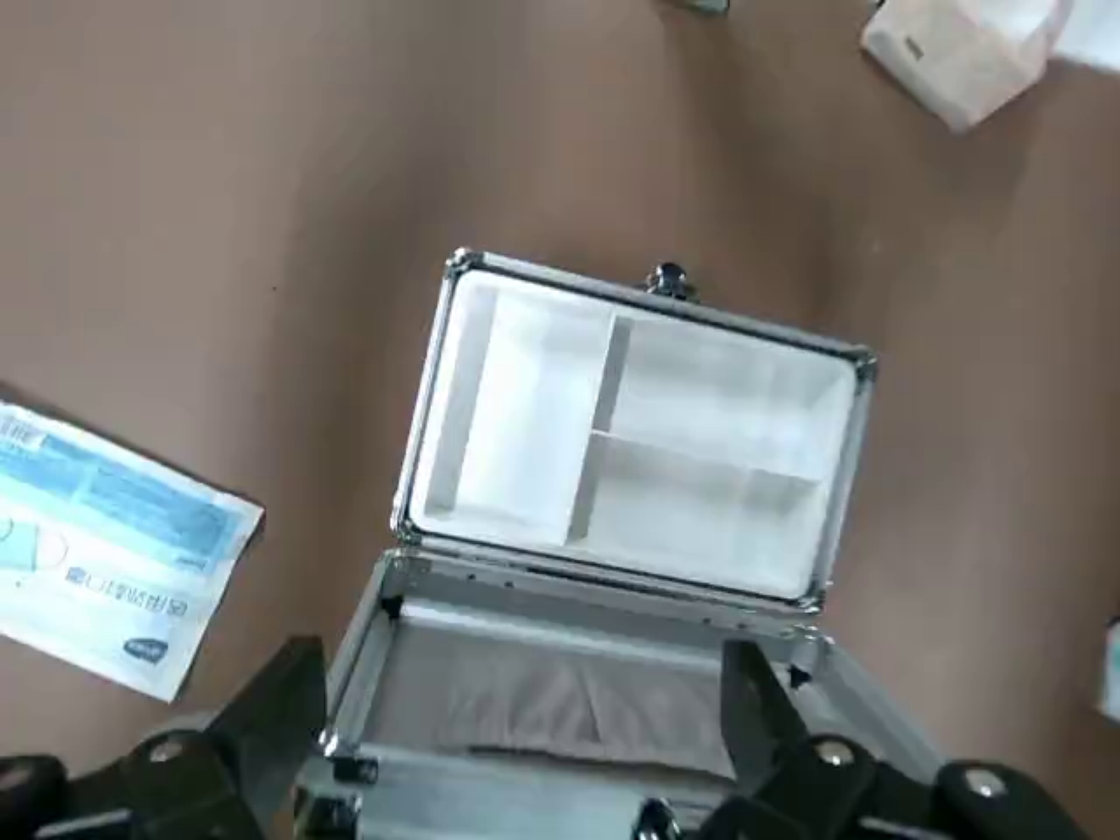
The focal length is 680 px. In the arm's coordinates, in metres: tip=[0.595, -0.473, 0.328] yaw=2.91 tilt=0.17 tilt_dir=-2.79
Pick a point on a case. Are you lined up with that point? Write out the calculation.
Case: at (627, 476)
Where the gripper would land: (495, 503)
Gap right in the image ≈ 0.079 m
Gap up in the image ≈ 0.013 m
Image right, in the arm's axes = (cos(yaw), sin(yaw)) = (cos(2.91), sin(2.91)) = (-0.973, 0.230)
Image up, in the arm's axes = (-sin(yaw), cos(yaw)) = (-0.230, -0.973)
Move = gap right × image right + gap up × image up = 0.079 × (-0.973, 0.230) + 0.013 × (-0.230, -0.973) = (-0.080, 0.006) m
Goal = tip + move = (0.595, -0.473) + (-0.080, 0.006) = (0.515, -0.467) m
Distance to move = √((-0.080)² + 0.006²) = 0.080 m
Lined up (within 0.02 m)? 0.080 ≥ 0.02, so no
